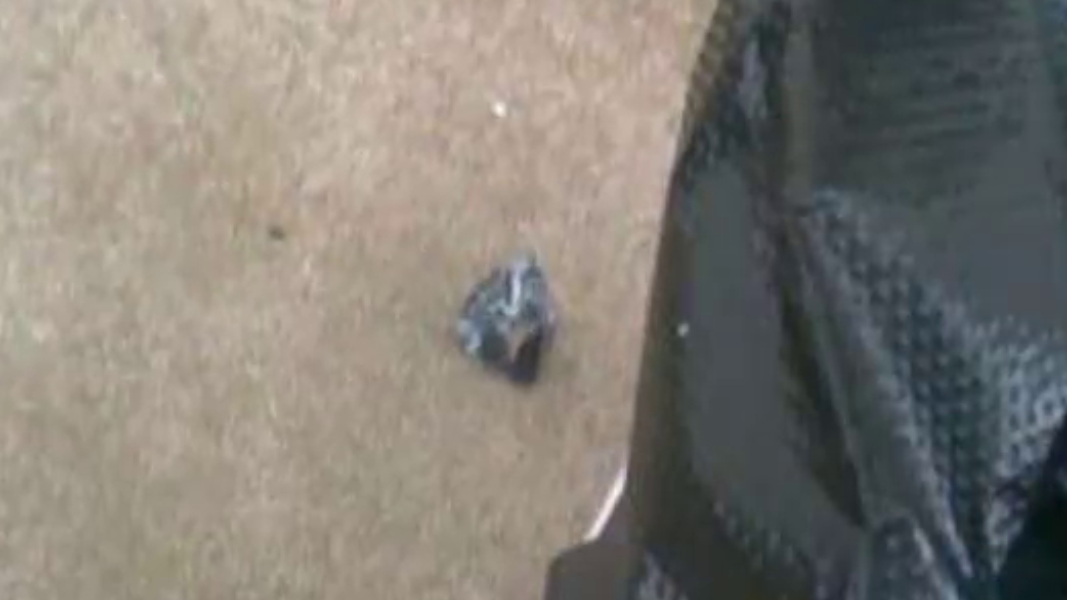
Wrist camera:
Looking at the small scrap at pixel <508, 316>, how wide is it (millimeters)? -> 39 mm
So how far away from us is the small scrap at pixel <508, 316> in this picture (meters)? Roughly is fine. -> 0.44 m
